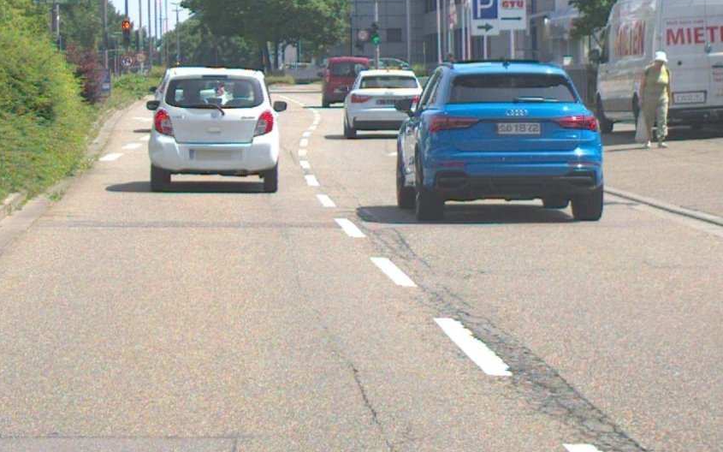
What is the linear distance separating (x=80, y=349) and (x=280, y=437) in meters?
3.92

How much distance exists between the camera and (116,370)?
15109 millimetres

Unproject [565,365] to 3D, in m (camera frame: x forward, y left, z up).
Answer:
(15.62, -1.08, -0.73)

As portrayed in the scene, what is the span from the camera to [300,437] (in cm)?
1246

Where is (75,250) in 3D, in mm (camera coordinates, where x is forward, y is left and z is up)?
(24876, 2431, -209)

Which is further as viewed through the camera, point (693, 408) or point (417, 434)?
point (693, 408)

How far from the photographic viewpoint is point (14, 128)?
34104 mm

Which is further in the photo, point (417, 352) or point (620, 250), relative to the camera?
point (620, 250)

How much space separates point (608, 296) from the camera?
20108 millimetres

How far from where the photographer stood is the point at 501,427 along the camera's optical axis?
12.9 meters

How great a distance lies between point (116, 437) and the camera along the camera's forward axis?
12.4 meters

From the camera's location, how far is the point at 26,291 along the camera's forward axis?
2042cm

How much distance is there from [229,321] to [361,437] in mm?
5654

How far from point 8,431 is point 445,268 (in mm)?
10905

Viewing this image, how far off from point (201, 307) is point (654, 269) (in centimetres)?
521

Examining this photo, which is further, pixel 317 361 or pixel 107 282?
pixel 107 282

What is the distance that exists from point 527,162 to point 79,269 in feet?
21.6

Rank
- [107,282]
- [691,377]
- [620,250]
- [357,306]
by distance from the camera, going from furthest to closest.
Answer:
[620,250], [107,282], [357,306], [691,377]

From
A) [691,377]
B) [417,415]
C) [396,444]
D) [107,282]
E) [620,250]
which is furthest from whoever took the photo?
[620,250]

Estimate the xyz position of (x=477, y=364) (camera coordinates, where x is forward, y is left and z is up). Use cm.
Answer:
(1568, -62, -73)

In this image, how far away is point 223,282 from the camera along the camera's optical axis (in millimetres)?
21396

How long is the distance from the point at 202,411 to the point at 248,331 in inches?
167

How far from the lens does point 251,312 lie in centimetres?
1878
